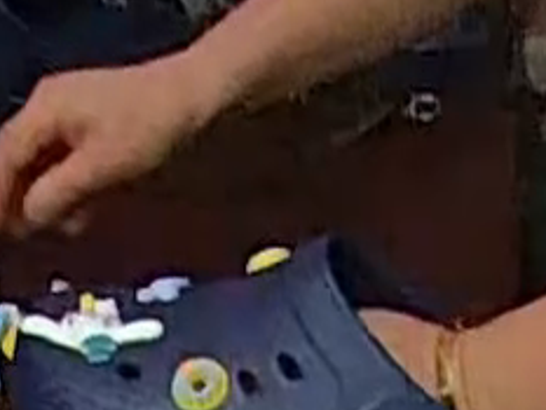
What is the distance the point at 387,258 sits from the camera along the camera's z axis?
3.299ft

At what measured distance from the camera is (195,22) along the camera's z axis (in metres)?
1.296

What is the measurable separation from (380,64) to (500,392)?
0.975ft

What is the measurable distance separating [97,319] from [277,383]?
0.099 metres

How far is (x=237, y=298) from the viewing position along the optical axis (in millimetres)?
714

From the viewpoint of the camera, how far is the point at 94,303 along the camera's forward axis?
721 mm

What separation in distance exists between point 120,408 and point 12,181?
0.203 metres

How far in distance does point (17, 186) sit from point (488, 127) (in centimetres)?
38.2

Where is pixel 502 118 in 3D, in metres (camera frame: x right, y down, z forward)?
(0.157, -0.060, 1.107)

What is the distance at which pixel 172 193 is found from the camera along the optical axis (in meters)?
0.865

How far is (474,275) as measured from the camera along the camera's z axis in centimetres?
108.2

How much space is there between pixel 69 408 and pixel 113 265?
7.92 inches

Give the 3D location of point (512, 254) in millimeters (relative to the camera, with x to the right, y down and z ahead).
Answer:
(156, 32, 1057)

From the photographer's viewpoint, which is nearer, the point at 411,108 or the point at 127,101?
the point at 127,101

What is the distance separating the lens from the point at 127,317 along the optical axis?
71.5 cm

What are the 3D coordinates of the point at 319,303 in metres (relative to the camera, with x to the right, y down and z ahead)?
(0.020, 0.042, 0.670)

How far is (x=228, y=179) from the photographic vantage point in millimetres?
876

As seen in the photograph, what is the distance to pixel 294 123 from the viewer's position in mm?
941

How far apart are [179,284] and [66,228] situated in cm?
15.3
